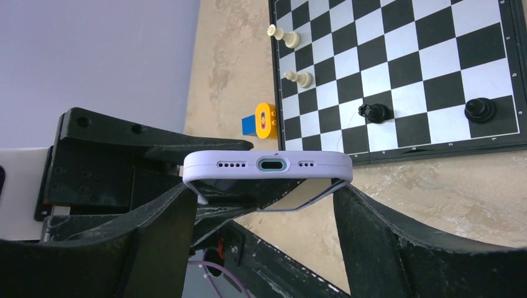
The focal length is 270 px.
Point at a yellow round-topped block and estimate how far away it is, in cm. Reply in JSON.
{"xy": [266, 110], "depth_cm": 46.7}
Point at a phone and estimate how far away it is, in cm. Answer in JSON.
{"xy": [293, 176], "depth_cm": 11.0}
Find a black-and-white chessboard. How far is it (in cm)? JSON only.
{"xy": [417, 56], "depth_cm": 30.2}
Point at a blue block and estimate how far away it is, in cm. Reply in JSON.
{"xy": [249, 120], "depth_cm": 49.9}
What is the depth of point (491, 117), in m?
0.25
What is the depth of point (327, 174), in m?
0.11
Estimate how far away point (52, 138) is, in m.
0.62
